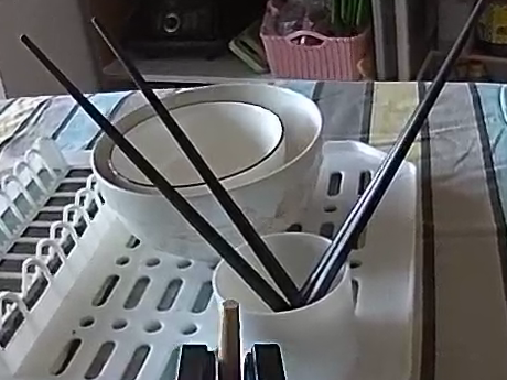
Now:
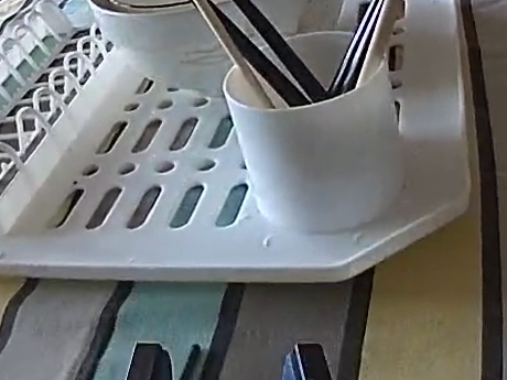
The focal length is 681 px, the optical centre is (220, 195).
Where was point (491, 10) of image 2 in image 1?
[448, 185]
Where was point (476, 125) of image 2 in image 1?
[423, 304]
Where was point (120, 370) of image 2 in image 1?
out of view
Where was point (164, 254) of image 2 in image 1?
out of view
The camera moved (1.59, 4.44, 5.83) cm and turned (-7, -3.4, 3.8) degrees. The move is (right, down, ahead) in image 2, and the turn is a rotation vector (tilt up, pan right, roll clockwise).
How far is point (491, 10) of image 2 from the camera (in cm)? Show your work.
In image 1: (448, 185)
Lens distortion: too large to triangulate
Depth ≈ 41.7 cm
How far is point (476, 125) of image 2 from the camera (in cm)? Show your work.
In image 1: (423, 304)
Lens distortion: too large to triangulate
Depth ≈ 32.7 cm
